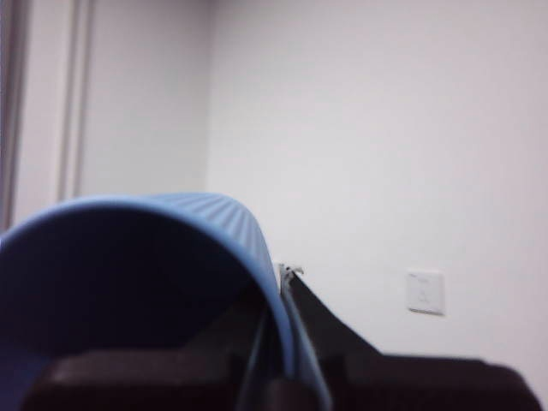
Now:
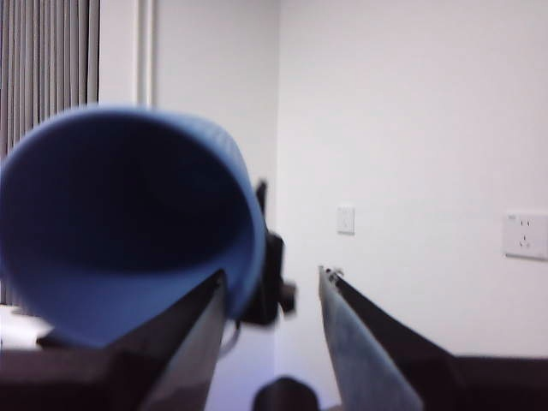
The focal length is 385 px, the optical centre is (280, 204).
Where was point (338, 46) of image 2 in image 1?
[267, 115]
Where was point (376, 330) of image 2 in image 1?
on the gripper
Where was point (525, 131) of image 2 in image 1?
[421, 204]
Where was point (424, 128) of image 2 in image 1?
[341, 195]
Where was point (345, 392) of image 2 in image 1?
on the gripper
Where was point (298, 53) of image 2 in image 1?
[230, 116]
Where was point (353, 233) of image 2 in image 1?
hidden
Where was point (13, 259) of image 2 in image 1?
moved
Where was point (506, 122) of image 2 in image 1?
[406, 195]
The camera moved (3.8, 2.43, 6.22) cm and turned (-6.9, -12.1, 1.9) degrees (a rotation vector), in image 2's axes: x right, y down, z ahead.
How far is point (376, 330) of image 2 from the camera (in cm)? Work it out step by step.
Same point in image 1: it moves with the camera, so can't triangulate
Depth by eye ≈ 9.1 cm
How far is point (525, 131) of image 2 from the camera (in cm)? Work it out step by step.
Same point in image 1: (421, 204)
Lens distortion: small
Without the rotation = (421, 204) rotated by (6.9, 12.1, -1.9) degrees = (524, 148)
Disparity in y = 148 - 131 = 17 px
Pixels from centre = 148 - 204 = -56 px
Depth = (focal length * move down - pixels from centre * move ahead) / disparity = (385 * 2.43 - (-56) * 6.22) / 17 = (935.55 - (-348.32)) / 17 = 1283.87 / 17 = 75.5 cm
